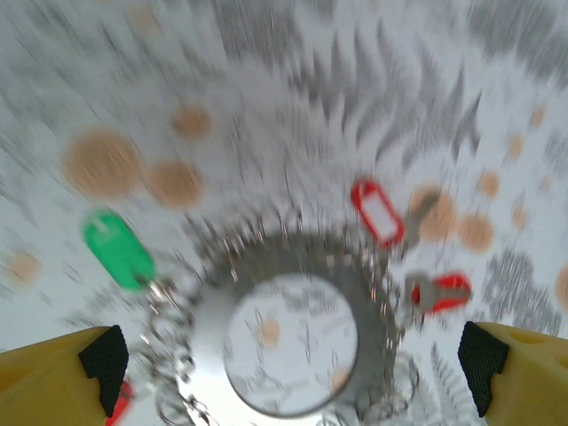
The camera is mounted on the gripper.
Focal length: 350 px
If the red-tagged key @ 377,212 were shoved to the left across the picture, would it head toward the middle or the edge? The middle.
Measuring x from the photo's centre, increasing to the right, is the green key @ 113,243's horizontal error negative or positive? Negative.
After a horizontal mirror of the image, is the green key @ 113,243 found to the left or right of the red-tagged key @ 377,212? Right.
